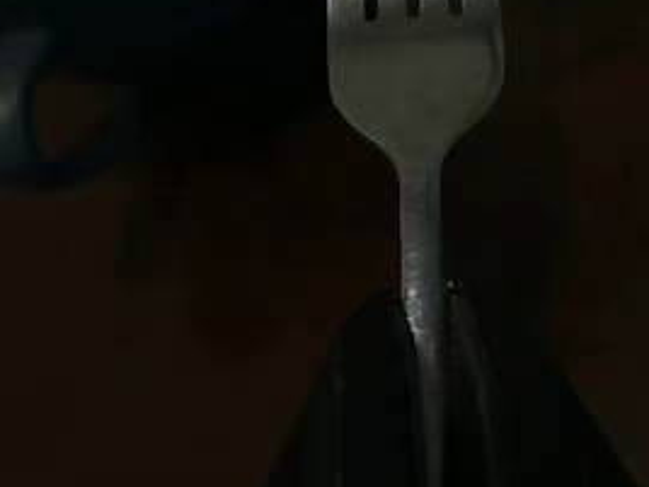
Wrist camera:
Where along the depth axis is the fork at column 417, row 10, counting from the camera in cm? Estimated at 12.5 centimeters.
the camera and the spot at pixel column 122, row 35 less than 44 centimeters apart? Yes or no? yes
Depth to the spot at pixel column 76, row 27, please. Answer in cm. I'd estimate 17.9 centimeters.
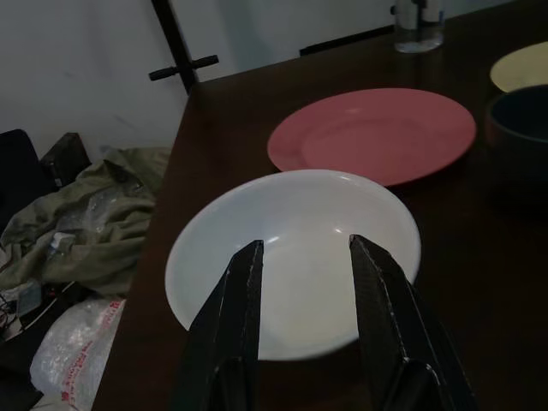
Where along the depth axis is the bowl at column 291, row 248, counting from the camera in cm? Estimated at 26.6 centimeters.
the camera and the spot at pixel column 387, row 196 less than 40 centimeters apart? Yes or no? yes
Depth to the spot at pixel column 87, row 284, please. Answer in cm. I'd estimate 89.4 centimeters.
